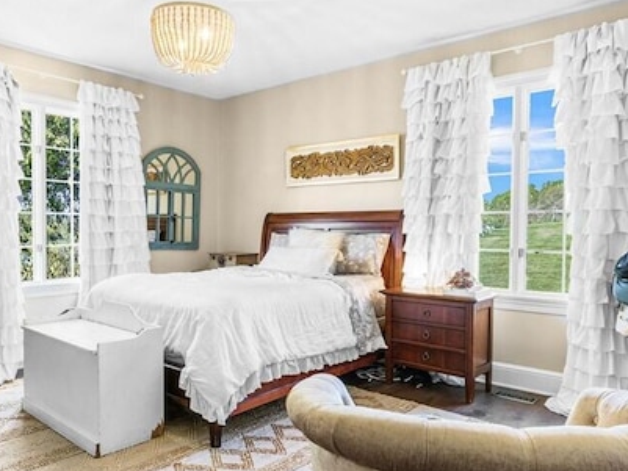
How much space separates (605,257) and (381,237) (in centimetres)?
162

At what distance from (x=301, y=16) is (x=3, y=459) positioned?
3.42 m

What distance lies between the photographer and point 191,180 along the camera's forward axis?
570cm

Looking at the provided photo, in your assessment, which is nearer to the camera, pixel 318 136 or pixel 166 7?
pixel 166 7

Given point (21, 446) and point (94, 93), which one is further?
point (94, 93)

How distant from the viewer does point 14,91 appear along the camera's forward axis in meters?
4.00

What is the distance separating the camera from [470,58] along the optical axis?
4.16 meters

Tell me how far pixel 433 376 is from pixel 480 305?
0.83 meters

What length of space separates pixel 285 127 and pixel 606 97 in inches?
114

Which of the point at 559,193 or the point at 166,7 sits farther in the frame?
the point at 559,193

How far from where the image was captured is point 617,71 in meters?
3.54

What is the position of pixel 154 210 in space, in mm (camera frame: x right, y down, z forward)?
(-1708, -266, 5265)

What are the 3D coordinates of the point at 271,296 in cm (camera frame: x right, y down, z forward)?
(-28, 39, 324)

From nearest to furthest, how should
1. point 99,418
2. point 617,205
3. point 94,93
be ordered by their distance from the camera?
point 99,418 < point 617,205 < point 94,93

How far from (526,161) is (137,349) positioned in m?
3.13

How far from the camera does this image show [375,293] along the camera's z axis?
13.8ft

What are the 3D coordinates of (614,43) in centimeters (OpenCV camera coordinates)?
(191, -123, 355)

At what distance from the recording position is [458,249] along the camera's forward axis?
4167mm

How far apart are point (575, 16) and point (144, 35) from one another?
125 inches

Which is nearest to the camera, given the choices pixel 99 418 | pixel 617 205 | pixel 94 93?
pixel 99 418

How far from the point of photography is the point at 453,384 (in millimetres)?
4161

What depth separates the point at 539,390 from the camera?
156 inches

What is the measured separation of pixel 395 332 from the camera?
13.1 ft
